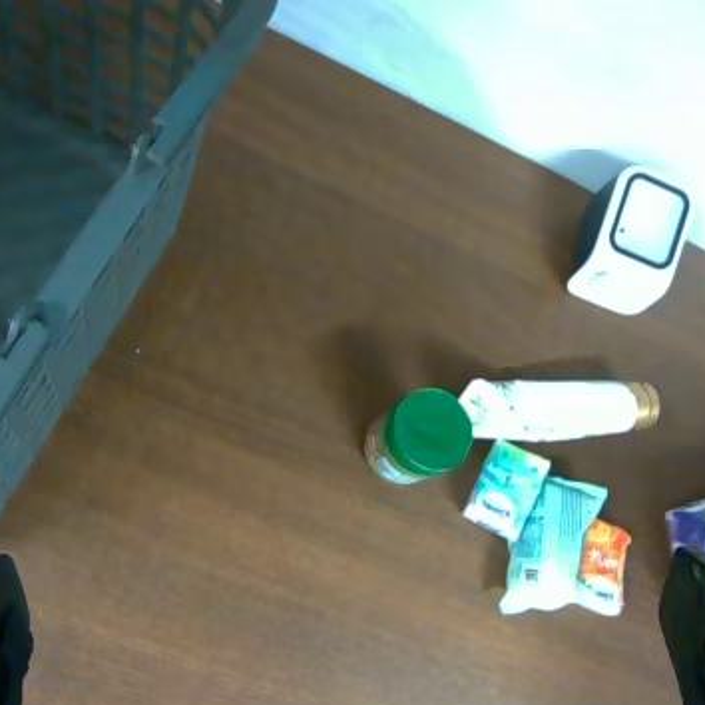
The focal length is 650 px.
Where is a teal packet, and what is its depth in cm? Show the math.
Pixel: (512, 476)
Edges: (490, 528), (523, 451)
Apparent span = sqrt((523 - 490)^2 + (528 - 451)^2) = 84 px
Actual span: about 7.3 cm
Depth = focal length * actual span / apparent span = 650 * 7.3 / 84 = 56.5 cm
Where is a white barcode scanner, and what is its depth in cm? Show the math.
Pixel: (636, 222)
Edges: (608, 307), (653, 171)
Apparent span = sqrt((653 - 608)^2 + (307 - 171)^2) = 143 px
Actual span: about 14.2 cm
Depth = focal length * actual span / apparent span = 650 * 14.2 / 143 = 64.5 cm
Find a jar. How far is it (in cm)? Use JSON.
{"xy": [419, 435], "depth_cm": 50.2}
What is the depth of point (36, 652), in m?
0.46
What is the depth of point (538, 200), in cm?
71.3
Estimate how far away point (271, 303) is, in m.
0.59
